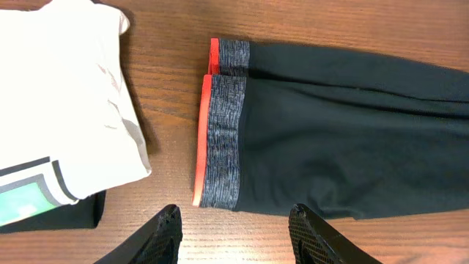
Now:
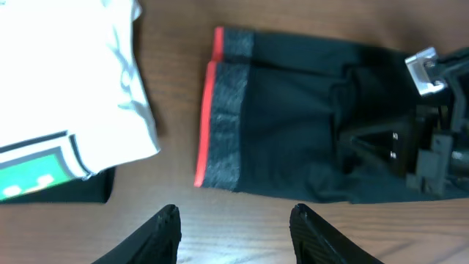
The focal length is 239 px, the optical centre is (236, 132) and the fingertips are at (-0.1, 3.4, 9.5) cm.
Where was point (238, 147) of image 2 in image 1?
[237, 164]
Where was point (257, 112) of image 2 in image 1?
[256, 125]
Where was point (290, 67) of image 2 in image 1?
[290, 77]
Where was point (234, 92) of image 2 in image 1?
[232, 105]
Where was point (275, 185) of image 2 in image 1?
[277, 202]
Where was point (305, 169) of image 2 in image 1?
[308, 184]
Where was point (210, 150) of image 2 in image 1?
[208, 169]
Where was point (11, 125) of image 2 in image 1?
out of view
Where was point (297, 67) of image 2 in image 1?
[297, 76]
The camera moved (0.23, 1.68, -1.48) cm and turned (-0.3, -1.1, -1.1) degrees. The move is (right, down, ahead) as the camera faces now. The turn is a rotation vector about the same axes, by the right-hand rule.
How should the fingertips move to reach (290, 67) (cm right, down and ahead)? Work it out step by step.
In image 1: (290, 77)
Lens distortion: small
Corrected for the turn = (290, 77) rotated by (0.3, 1.1, 1.1) degrees = (296, 77)
Parallax in y = 77 − 67 = 10 px
Pixels from centre = 77 − 132 = -55 px
Depth = (focal length × move down − pixels from centre × move ahead) ÷ parallax = (239 × 1.68 − (-55) × (-1.48)) ÷ 10 = (401.52 − 81.4) ÷ 10 = 320.12 ÷ 10 = 32.0 cm
Right of the camera = (x − centre x) × depth ÷ focal length = (290 − 236) × 32.0 ÷ 239 = 7.2 cm
Down from the camera = (y − centre y) × depth ÷ focal length = (67 − 132) × 32.0 ÷ 239 = -8.7 cm
From the fingertips = (right, down, depth) − fingertips = (7.2, -8.7, 32.0) − (-0.1, 3.4, 9.5) = (7.3, -12.1, 22.5) cm
Between the fingers? no
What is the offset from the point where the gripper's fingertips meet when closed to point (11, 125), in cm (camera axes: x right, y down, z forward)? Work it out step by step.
In image 1: out of view, so can't triangulate
Estimated depth ≈ 20.5 cm
Right of the camera ≈ -19.6 cm
Down from the camera ≈ -0.6 cm
From the fingertips = (right, down, depth) − fingertips = (-19.6, -0.6, 20.5) − (-0.1, 3.4, 9.5) = (-19.5, -4.0, 11.0) cm
Between the fingers? no
